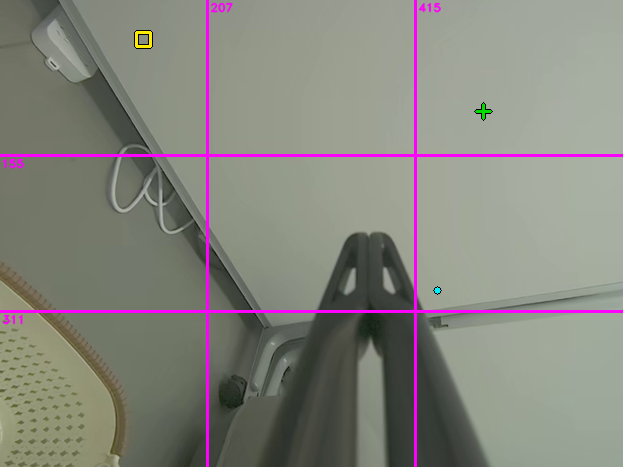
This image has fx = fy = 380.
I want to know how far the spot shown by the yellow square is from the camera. 622 millimetres
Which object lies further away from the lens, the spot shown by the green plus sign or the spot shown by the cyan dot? the spot shown by the cyan dot
